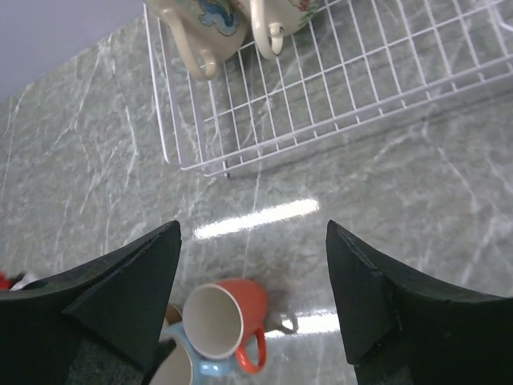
**Question:** How far forward until the jaws are level with the white dish rack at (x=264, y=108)? In cm, please. Format: JSON
**Answer:** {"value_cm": 31.6}

**Question:** Determine the left-right offset of the light blue mug at (x=184, y=368) from the fingertips. In cm, please. Format: JSON Positive means right.
**Answer:** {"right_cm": -8.6}

**Question:** is the cat-patterned cup at (x=276, y=19) left of the jaws
Format: JSON
**Answer:** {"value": false}

**Question:** how much further forward from fingertips to the cat-patterned cup at (x=276, y=19)
In cm, please. Format: JSON
**Answer:** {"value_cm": 32.9}

**Question:** Give the lateral move that would center the gripper on the white dish rack. In cm, please. Format: JSON Count right as positive.
**Answer:** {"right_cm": 0.6}

